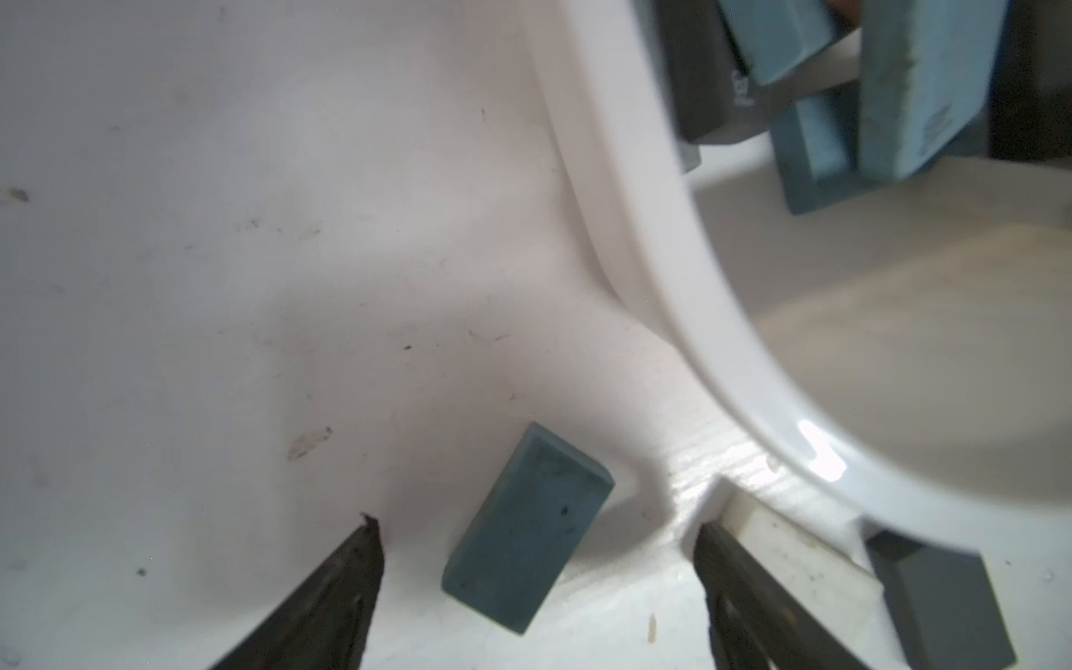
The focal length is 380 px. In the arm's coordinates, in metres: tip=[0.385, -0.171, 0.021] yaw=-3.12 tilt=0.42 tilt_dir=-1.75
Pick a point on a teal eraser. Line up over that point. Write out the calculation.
Teal eraser: at (526, 529)
Going straight down, the gripper lands at: (534, 540)
Offset right in the image ≈ -0.002 m
Offset up in the image ≈ 0.004 m
Image right, in the arm's axes = (cos(yaw), sin(yaw)) = (cos(-3.12), sin(-3.12)) = (-1.000, -0.022)
Image up, in the arm's axes = (-sin(yaw), cos(yaw)) = (0.022, -1.000)
Move = offset right × image right + offset up × image up = -0.002 × (-1.000, -0.022) + 0.004 × (0.022, -1.000) = (0.002, -0.004) m
Goal = tip + move = (0.385, -0.171) + (0.002, -0.004) = (0.387, -0.175) m
Length of the move = √(0.002² + (-0.004)²) = 0.004 m
Already lined up (within 0.02 m)? 0.004 < 0.02, so yes
